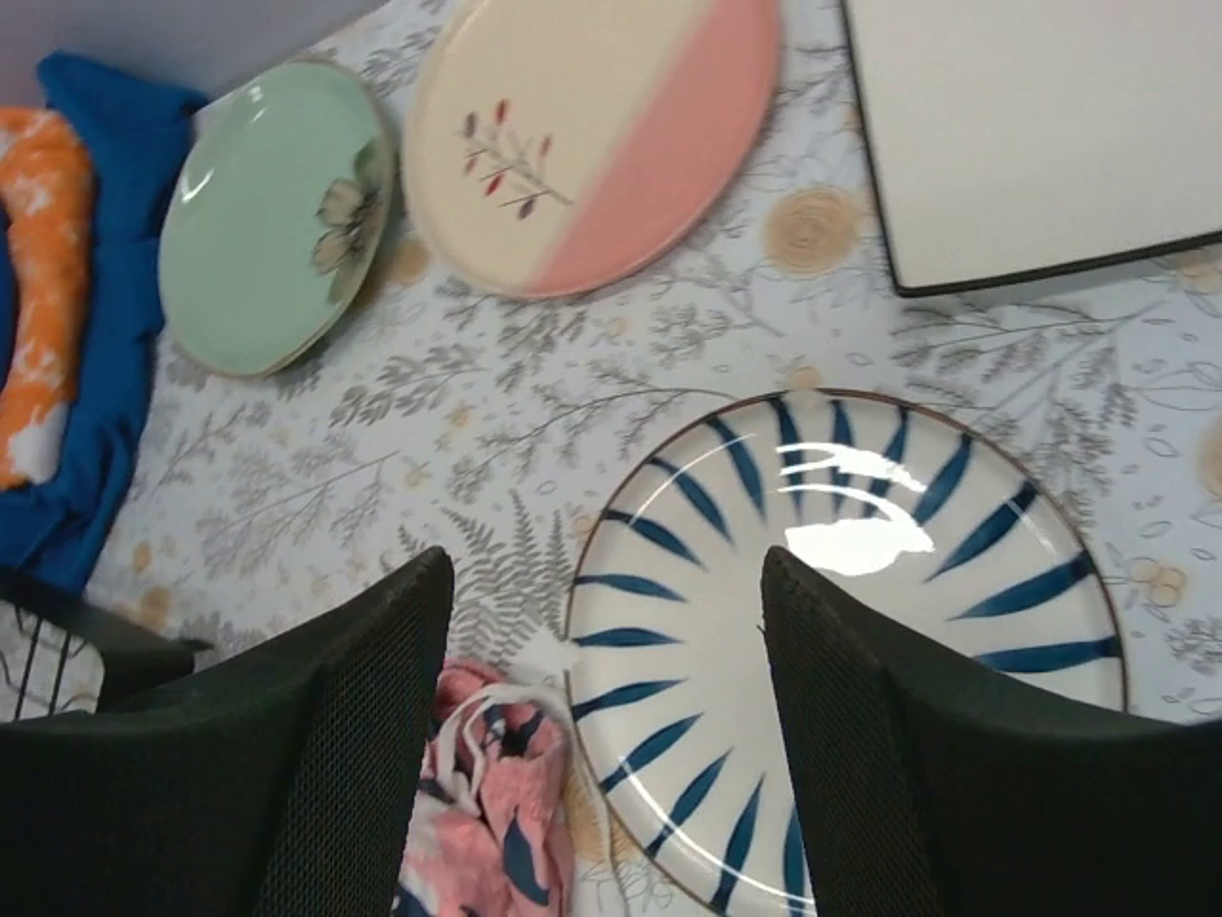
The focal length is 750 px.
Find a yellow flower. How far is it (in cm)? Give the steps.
Pixel: (812, 228)
Endpoints: (764, 230), (858, 230)
Span in the image = 858 − 764 = 94 px
True span ≈ 3.9 cm
Distance from the camera = focal length × true span ÷ span in the image = 750 × 3.9 ÷ 94 = 31.1 cm
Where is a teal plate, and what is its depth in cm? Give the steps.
Pixel: (287, 182)
Endpoints: (214, 371), (335, 68)
Span in the image = √((335 − 214)² + (371 − 68)²) = 326 px
True span ≈ 19.4 cm
Distance from the camera = focal length × true span ÷ span in the image = 750 × 19.4 ÷ 326 = 44.6 cm
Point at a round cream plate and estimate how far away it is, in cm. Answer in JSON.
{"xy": [579, 128], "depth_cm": 36.9}
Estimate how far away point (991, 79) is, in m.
0.28
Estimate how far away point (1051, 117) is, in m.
0.27
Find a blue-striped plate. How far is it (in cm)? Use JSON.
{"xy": [875, 488], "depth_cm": 28.3}
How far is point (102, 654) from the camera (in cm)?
38.2
